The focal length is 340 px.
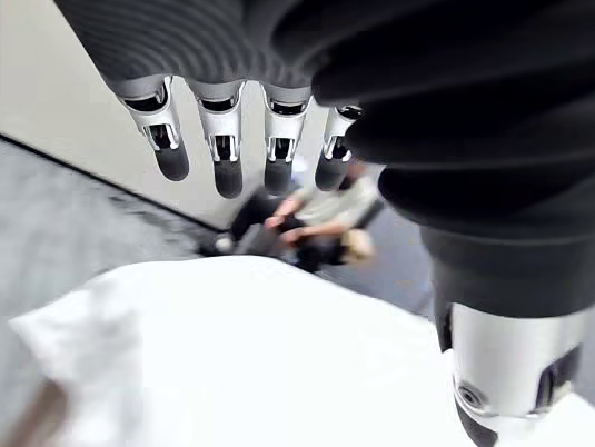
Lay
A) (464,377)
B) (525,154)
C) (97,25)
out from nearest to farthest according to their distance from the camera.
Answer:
(525,154) → (97,25) → (464,377)

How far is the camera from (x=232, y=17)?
0.07 m

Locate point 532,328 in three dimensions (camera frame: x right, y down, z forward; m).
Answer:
(0.054, 0.024, 0.078)

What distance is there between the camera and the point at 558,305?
72 mm

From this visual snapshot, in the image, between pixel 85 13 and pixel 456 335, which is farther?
pixel 456 335

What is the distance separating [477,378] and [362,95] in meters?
0.09

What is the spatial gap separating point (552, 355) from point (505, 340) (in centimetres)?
1.1

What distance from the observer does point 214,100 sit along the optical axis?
0.14 m

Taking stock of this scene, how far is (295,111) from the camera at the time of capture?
0.14m

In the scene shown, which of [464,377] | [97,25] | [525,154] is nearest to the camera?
[525,154]

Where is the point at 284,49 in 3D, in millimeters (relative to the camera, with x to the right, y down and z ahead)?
(-3, -36, 70)

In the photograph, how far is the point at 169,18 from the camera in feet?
0.23

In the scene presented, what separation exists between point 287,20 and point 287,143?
0.10 metres

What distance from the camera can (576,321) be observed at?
0.07 metres

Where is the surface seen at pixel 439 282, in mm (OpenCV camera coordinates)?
(37, 16, 87)

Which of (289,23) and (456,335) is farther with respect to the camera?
(456,335)

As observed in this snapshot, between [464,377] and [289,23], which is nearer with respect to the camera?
[289,23]

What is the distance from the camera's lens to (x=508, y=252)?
69 millimetres

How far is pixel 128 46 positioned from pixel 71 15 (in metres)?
0.01

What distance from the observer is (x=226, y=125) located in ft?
0.50

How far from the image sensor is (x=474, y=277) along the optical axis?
0.253ft

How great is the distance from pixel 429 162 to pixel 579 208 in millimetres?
25
